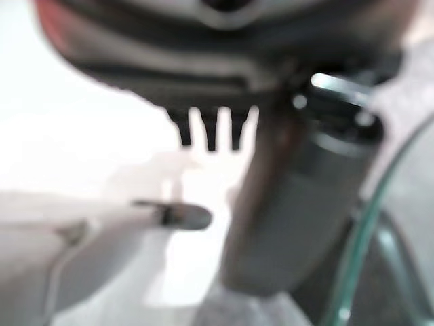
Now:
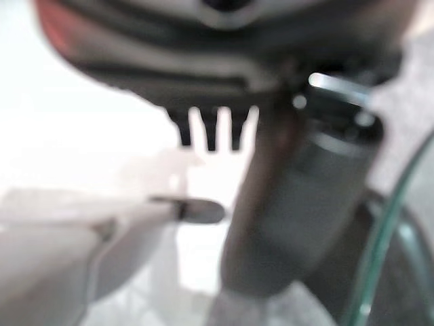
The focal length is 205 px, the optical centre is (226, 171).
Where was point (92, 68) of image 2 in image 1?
on the gripper
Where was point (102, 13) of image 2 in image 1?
on the gripper
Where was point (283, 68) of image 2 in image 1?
on the gripper
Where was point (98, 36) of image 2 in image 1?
on the gripper
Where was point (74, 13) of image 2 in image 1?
on the gripper
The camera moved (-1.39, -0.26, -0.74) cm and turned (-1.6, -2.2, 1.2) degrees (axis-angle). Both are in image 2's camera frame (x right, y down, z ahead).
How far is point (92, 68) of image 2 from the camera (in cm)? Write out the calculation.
Match in image 1: it moves with the camera, so can't triangulate
Depth ~ 4.9 cm
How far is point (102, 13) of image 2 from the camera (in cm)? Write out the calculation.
Match in image 1: it moves with the camera, so can't triangulate
Depth ~ 3.7 cm
